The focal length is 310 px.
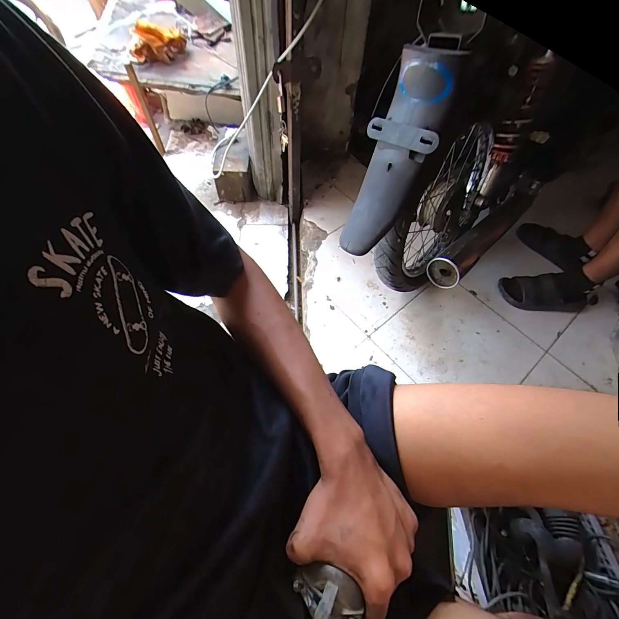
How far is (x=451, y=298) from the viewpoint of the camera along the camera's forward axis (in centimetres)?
102.9

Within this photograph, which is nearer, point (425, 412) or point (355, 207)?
point (425, 412)

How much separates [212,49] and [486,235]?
141.8 cm

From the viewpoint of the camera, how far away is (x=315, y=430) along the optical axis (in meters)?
0.278

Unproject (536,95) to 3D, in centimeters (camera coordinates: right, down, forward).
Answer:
(46.9, -44.4, 63.5)

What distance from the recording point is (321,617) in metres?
0.218

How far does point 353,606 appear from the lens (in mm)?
233

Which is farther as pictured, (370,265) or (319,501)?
(370,265)

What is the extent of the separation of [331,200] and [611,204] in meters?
0.883

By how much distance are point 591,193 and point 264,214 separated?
3.913 feet

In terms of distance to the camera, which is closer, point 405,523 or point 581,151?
point 405,523

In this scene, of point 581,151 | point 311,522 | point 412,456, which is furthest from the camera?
point 581,151

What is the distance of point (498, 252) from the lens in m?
1.111

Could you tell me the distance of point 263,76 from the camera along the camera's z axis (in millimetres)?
881

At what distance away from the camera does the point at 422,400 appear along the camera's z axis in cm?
30.7

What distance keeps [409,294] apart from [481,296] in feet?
0.790

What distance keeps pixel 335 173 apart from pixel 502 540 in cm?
126.6

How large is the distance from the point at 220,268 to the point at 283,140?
80.9 cm

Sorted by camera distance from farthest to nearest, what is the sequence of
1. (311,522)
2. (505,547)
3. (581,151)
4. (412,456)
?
(581,151) → (505,547) → (412,456) → (311,522)

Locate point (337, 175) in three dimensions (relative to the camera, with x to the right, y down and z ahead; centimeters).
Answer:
(11.5, -56.1, 128.2)

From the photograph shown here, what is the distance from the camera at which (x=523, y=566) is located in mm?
596

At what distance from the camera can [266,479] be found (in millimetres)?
254

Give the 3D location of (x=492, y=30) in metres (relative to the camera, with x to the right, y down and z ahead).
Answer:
(0.293, -0.447, 0.492)
